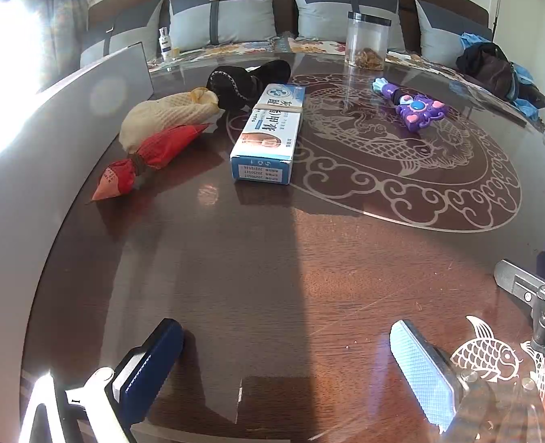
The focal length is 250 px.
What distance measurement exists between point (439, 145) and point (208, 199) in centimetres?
23.6

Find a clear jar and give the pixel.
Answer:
(367, 38)

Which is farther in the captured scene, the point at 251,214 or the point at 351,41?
the point at 351,41

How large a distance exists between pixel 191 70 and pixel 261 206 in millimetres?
440

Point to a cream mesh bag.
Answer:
(165, 117)

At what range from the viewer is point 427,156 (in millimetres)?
200

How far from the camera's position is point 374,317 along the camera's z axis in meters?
0.111

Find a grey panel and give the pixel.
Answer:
(27, 164)

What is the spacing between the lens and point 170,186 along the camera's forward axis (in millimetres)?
183

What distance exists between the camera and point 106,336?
0.108 m

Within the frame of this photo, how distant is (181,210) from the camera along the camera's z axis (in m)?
0.165

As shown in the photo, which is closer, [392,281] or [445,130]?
[392,281]

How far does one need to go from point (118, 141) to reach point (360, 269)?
294 mm

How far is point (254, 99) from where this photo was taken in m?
0.252

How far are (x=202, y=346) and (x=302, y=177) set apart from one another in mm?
130

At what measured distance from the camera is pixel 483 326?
9.7cm

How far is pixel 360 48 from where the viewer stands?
37.7cm

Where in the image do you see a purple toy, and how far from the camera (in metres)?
(412, 105), 0.227 metres

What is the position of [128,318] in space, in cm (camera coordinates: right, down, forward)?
(-8.2, 5.2, 11.6)

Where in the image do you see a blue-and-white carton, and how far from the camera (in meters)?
[268, 133], 0.176 meters

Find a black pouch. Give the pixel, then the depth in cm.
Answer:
(246,80), 22.6 cm

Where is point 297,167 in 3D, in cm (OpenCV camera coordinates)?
(1.9, -4.1, 18.7)

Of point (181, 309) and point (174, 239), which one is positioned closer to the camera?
point (181, 309)
